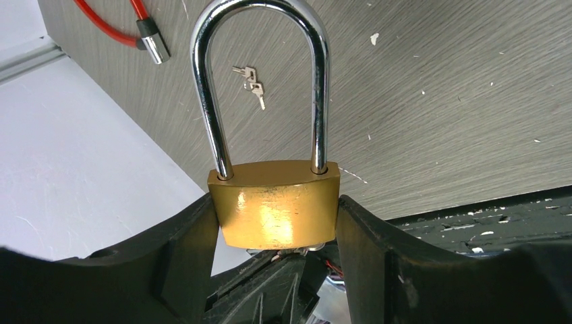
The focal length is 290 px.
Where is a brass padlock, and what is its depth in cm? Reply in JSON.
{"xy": [274, 196], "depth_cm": 12.8}
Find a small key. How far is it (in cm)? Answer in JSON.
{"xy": [247, 72], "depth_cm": 35.8}
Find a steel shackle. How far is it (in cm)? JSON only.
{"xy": [199, 46], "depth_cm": 9.1}
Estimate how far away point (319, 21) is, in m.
0.094
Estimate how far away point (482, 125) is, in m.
0.241
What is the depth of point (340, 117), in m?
0.325
